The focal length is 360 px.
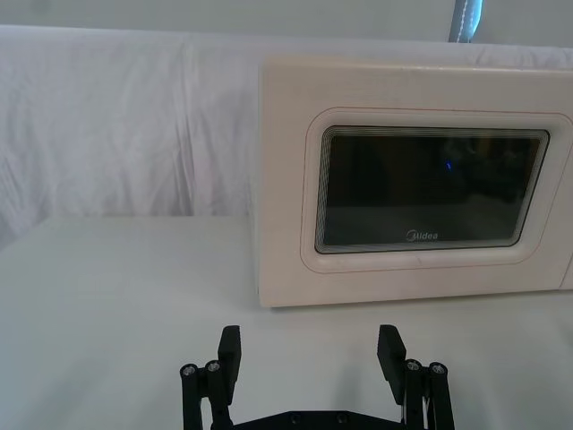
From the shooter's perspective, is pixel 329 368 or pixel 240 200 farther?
pixel 240 200

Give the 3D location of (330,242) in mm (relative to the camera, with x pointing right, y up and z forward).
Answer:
(41, -26, 349)

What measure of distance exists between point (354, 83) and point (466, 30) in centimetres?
74.9

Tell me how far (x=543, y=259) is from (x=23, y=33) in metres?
0.802

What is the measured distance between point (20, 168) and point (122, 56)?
0.914ft

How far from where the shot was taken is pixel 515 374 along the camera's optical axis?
308 mm

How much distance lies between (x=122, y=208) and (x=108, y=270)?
246 millimetres

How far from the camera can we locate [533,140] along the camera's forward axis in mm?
338

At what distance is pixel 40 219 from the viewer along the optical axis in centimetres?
66.8

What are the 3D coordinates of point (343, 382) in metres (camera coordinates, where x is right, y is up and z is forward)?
(0.046, -0.141, 0.297)

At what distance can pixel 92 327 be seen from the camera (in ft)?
1.170

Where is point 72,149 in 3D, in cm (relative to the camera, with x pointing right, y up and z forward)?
(-38.7, 11.9, 62.8)

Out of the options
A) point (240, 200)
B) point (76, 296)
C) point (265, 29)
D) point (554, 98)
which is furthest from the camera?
point (265, 29)

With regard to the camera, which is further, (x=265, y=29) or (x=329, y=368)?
(x=265, y=29)

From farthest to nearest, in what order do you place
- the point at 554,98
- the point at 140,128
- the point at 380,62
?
the point at 140,128 > the point at 554,98 > the point at 380,62

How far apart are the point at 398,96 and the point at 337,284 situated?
0.188 m

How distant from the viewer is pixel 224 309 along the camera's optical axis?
38.8 centimetres

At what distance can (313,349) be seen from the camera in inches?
13.07

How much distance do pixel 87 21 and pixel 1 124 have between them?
0.346 meters

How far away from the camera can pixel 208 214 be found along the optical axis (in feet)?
2.283

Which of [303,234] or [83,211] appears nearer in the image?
[303,234]

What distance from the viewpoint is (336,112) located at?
11.55 inches

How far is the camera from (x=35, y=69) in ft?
1.896
